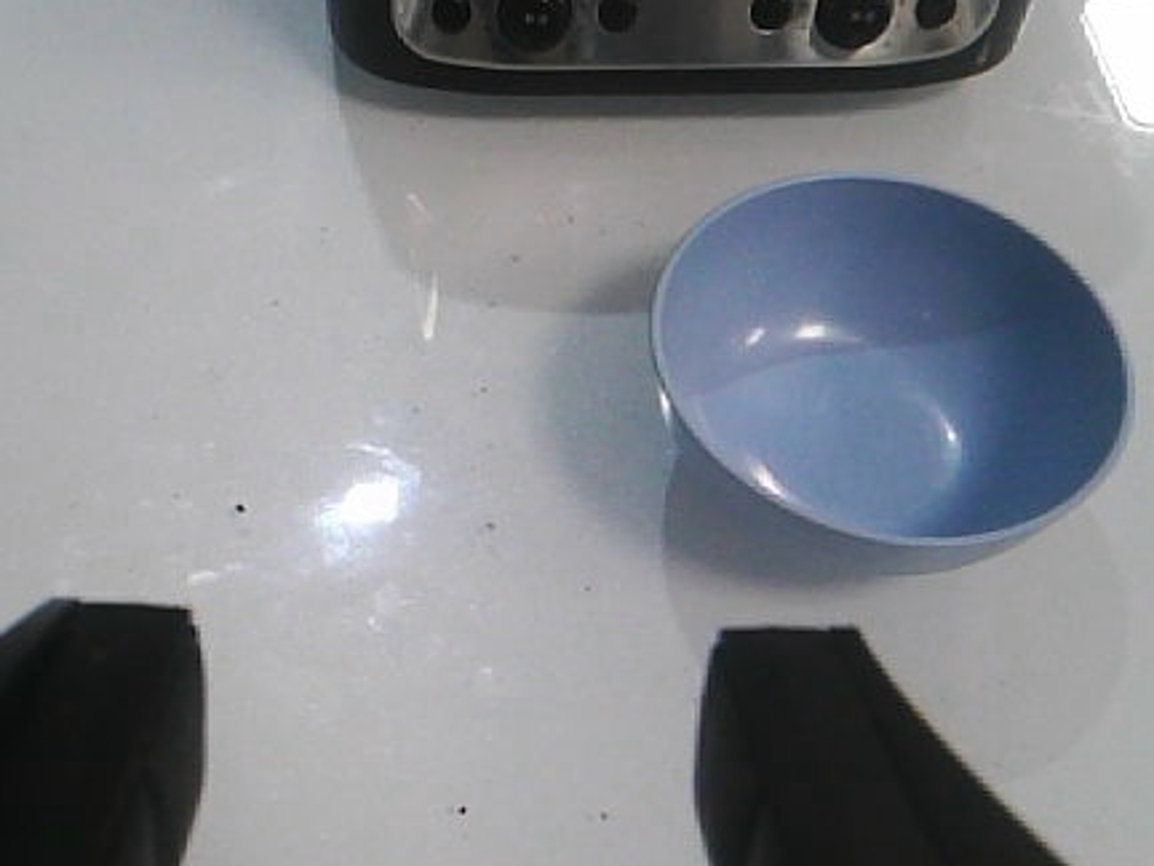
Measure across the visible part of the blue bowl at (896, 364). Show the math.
Actual size ≈ 13.3 cm
Edges: (656, 303), (1125, 420)
Size in pixels = √((1125 - 656)² + (420 - 303)²) = 483 px
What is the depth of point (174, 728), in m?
0.102
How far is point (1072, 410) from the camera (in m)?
0.383
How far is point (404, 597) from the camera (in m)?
0.391
